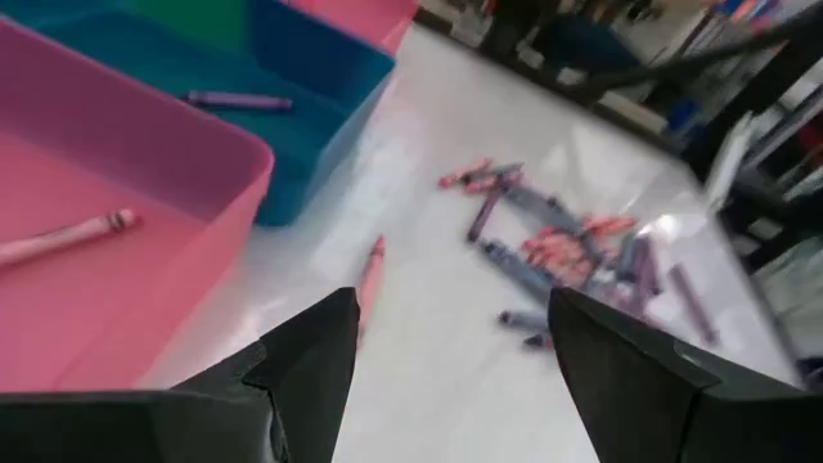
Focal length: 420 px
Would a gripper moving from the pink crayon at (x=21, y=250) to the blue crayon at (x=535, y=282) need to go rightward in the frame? yes
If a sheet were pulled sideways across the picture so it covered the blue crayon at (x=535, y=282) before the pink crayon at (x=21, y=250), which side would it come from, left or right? right
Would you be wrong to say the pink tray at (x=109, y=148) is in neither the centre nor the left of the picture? yes
